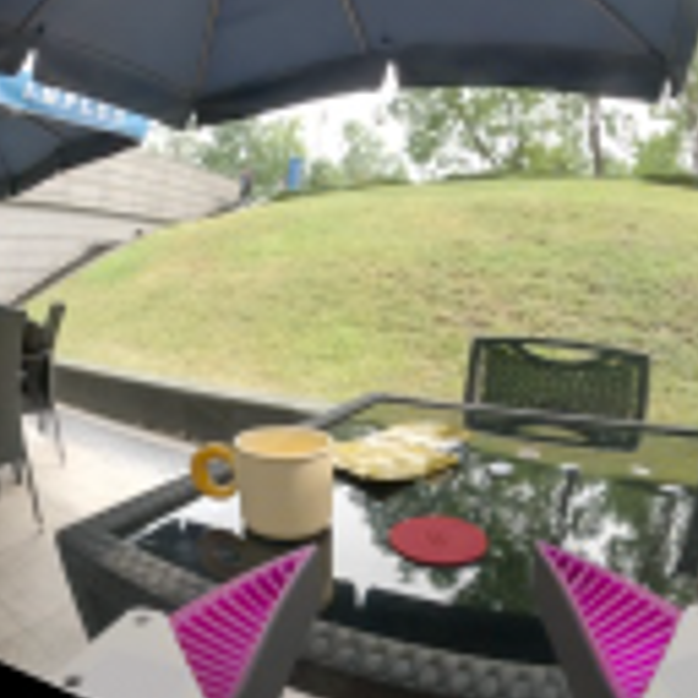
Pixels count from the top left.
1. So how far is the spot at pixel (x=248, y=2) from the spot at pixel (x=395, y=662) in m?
2.31
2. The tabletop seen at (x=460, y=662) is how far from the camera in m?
0.23
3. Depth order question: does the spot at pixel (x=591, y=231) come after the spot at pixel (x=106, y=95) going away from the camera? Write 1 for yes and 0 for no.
1
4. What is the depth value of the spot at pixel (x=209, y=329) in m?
4.48
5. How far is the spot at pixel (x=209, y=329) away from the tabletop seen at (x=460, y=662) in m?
4.49
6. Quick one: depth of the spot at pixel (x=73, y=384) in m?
3.56
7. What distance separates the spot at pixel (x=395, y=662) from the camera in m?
0.23
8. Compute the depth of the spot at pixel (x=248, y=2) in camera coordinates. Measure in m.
1.67
